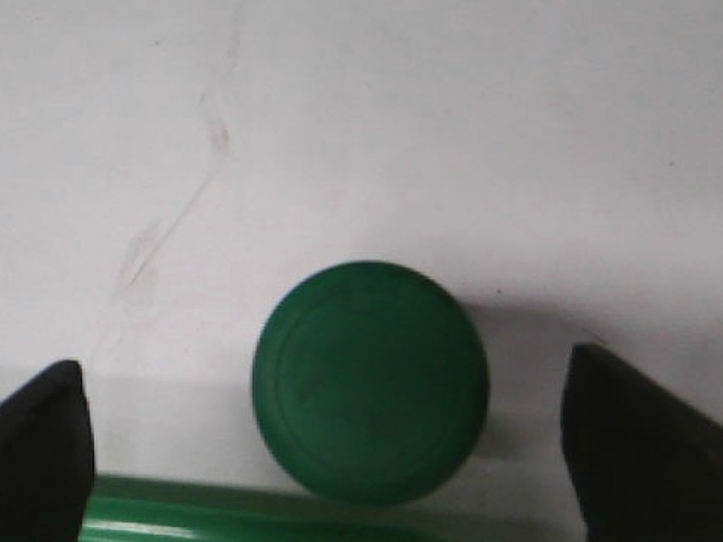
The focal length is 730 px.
The z-distance from the camera to the green tray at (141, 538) is 0.152 m.
The side offset from the fingertips to the green tray works out to 0.039 m left.
